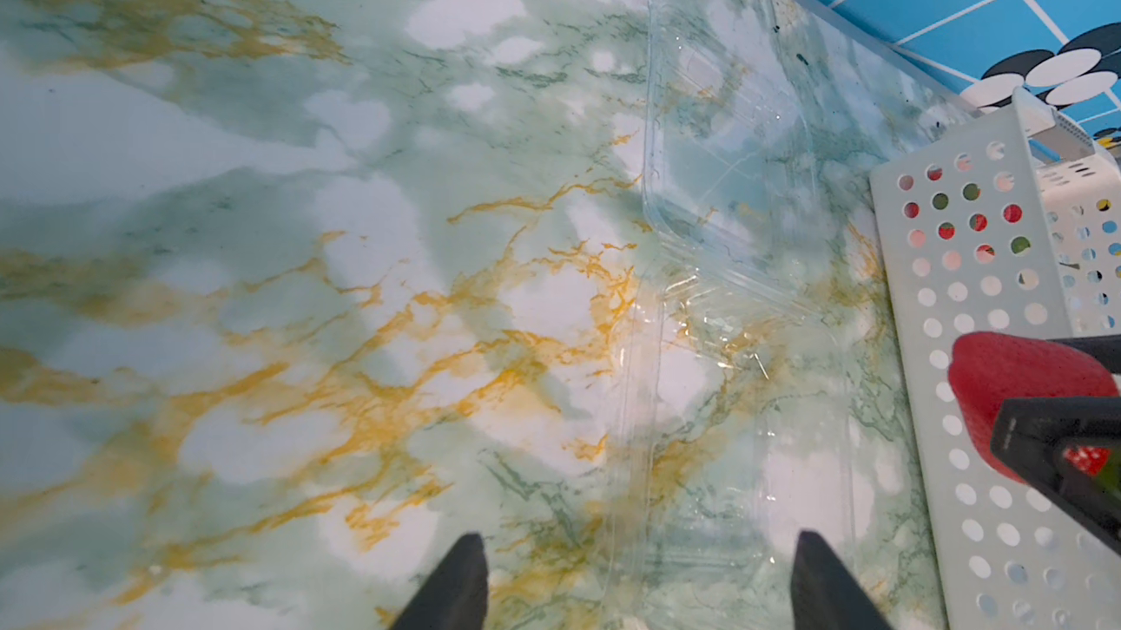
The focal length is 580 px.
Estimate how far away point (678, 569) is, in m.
0.19
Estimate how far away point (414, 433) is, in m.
0.15
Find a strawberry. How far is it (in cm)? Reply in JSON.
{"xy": [1003, 368], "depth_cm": 17.0}
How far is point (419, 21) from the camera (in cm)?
17.7
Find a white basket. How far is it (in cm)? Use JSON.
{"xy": [1049, 628], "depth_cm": 24.7}
